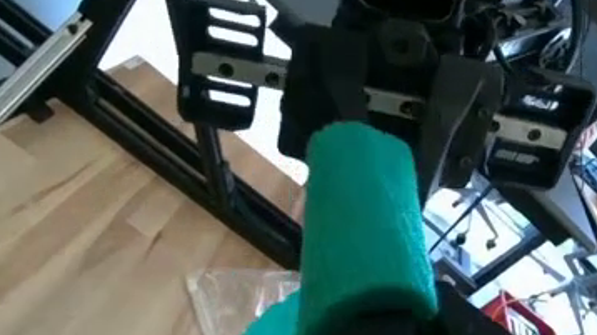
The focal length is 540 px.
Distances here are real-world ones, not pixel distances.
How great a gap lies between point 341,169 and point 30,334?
1.381 ft

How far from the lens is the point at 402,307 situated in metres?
0.085

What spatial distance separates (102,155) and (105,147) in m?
0.016

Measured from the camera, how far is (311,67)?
211 mm

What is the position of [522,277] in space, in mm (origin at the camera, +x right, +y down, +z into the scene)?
(1387, 677, 3152)

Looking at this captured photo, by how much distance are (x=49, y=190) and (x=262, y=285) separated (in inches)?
9.72

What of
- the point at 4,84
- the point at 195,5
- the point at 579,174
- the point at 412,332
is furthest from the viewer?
the point at 579,174

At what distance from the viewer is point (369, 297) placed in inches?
3.27

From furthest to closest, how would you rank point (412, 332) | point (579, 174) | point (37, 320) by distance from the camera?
point (579, 174)
point (37, 320)
point (412, 332)

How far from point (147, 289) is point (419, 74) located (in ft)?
1.362

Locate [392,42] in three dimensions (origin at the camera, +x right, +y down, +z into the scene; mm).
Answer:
(39, -51, 224)

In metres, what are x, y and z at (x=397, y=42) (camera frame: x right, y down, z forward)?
(0.042, -0.052, 0.224)

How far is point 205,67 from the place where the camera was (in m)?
0.239

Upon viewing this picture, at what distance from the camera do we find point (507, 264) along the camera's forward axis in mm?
2566

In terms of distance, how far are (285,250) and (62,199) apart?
0.259 metres

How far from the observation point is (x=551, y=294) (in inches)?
124.42

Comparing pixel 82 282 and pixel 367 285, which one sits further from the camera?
pixel 82 282

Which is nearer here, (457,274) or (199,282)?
(199,282)

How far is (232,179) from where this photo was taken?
2.250 ft

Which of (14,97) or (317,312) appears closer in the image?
(317,312)

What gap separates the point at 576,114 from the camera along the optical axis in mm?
231

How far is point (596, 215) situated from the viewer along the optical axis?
82.98 inches
